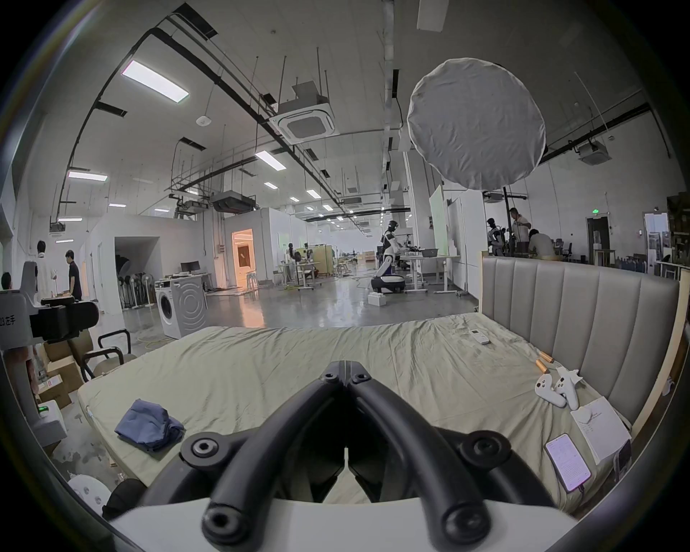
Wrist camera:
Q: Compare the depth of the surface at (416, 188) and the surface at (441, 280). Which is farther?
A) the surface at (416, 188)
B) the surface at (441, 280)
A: A)
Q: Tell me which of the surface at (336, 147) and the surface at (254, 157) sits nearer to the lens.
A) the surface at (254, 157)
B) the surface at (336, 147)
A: A)
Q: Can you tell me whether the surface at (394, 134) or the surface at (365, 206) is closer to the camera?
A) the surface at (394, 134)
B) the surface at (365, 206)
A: A)
